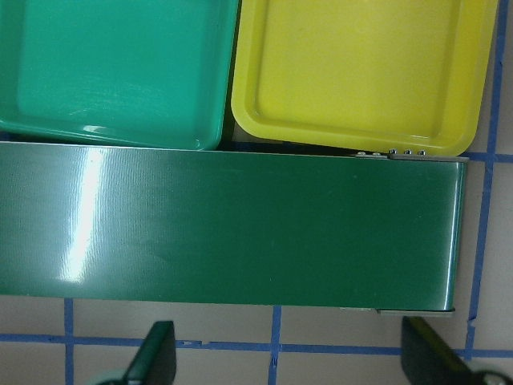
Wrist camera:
| the shallow green plastic tray located at (107, 71) left/right of gripper | left |
| remaining end effector advance to the shallow green plastic tray located at (107, 71) (mm) | 268 |
| in-hand camera vertical offset from the gripper axis to the shallow green plastic tray located at (107, 71) (mm; positive means down) | -162 |
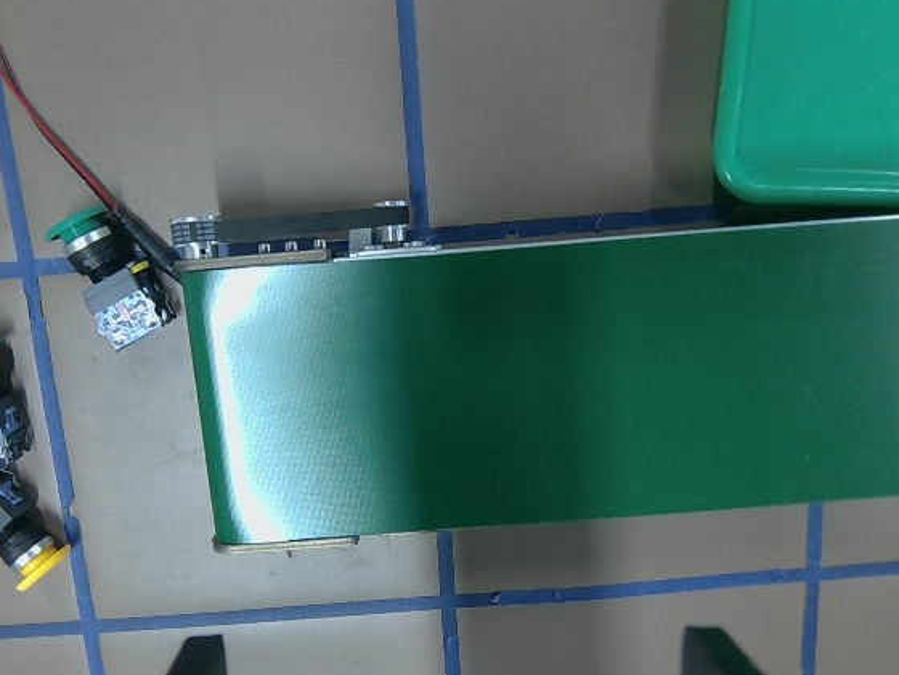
| the shallow green plastic tray located at (808, 111) left/right of gripper | right |
| remaining end effector advance to the shallow green plastic tray located at (808, 111) (mm) | 290 |
| in-hand camera vertical offset from the gripper axis to the shallow green plastic tray located at (808, 111) (mm; positive means down) | -181 |
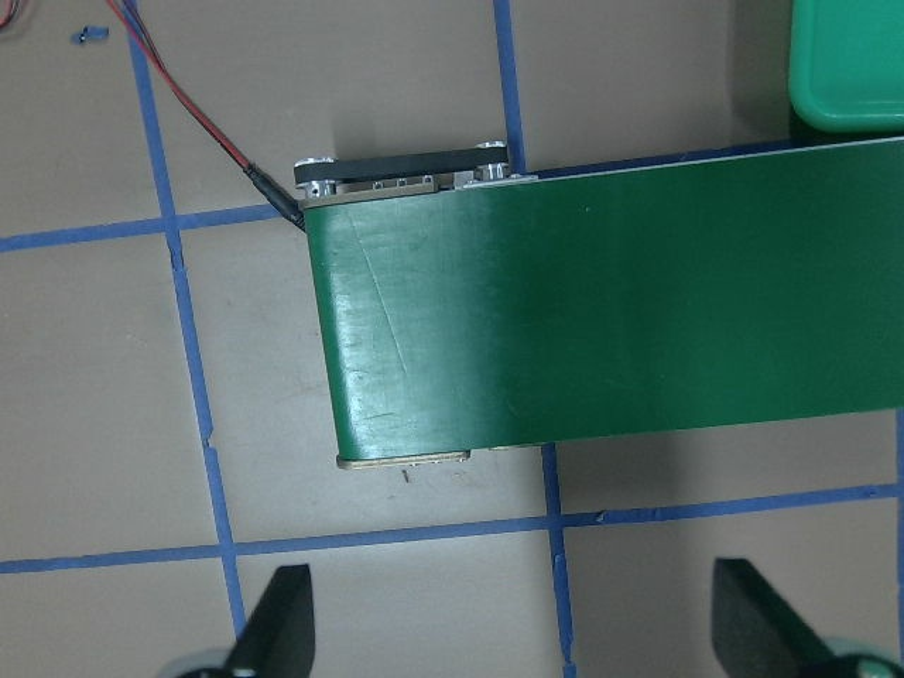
| the shallow green plastic tray located at (845, 41) left/right of gripper | right |
| remaining end effector advance to the shallow green plastic tray located at (845, 41) (mm) | 271 |
| in-hand camera vertical offset from the gripper axis to the shallow green plastic tray located at (845, 41) (mm; count down as positive) | -215 |
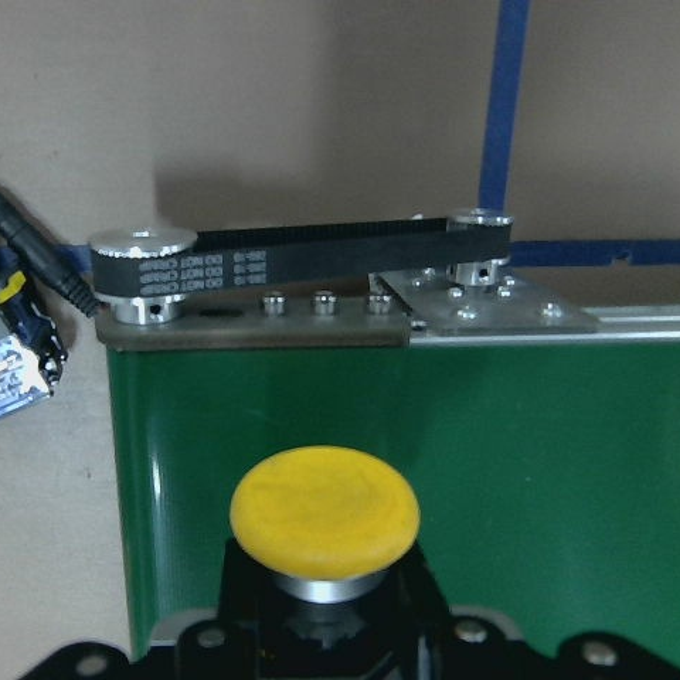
| in-hand camera vertical offset from the gripper axis to the yellow-capped push-button (mm; positive means down) | -24 |
